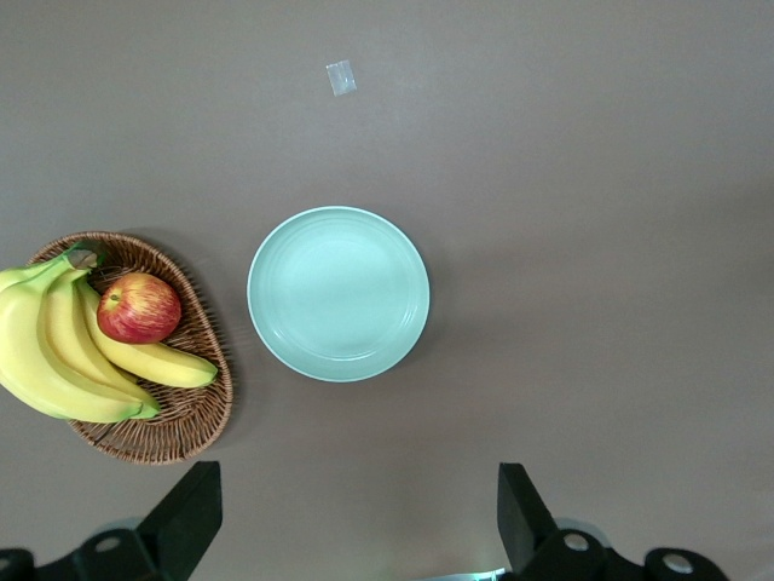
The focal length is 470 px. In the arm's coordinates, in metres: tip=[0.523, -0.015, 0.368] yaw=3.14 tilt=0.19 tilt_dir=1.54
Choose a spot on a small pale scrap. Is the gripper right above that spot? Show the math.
Small pale scrap: at (341, 79)
Spot straight below the gripper: (382, 260)
Offset right in the picture ≈ -0.035 m
Offset up in the picture ≈ 0.187 m
Picture right, in the arm's axes = (cos(yaw), sin(yaw)) = (cos(3.14), sin(3.14)) = (-1.000, 0.002)
Picture up, in the arm's axes = (-sin(yaw), cos(yaw)) = (-0.002, -1.000)
Move = offset right × picture right + offset up × picture up = -0.035 × (-1.000, 0.002) + 0.187 × (-0.002, -1.000) = (0.035, -0.187) m
Target = tip + move = (0.523, -0.015) + (0.035, -0.187) = (0.558, -0.202) m
Length of the move = √(0.035² + (-0.187)²) = 0.190 m
Lined up (within 0.02 m)? 0.190 ≥ 0.02, so no
